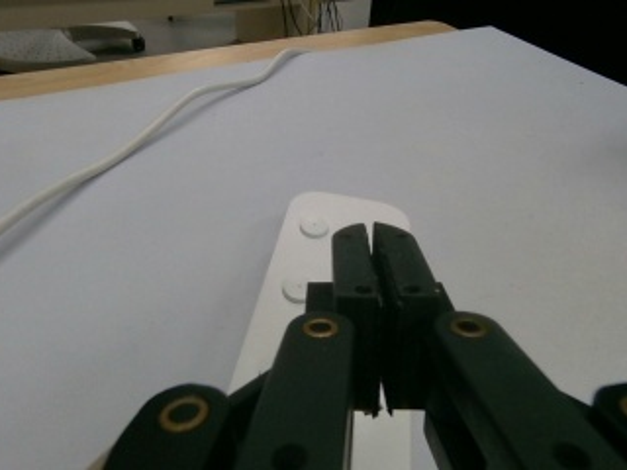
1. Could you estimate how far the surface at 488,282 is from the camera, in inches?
9.7 in.
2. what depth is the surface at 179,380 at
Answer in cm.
18.6 cm.
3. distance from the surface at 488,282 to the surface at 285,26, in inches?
56.1 in.
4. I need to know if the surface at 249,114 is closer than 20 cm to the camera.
No.
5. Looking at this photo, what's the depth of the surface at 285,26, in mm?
1448 mm.
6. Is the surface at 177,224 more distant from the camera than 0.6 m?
No.
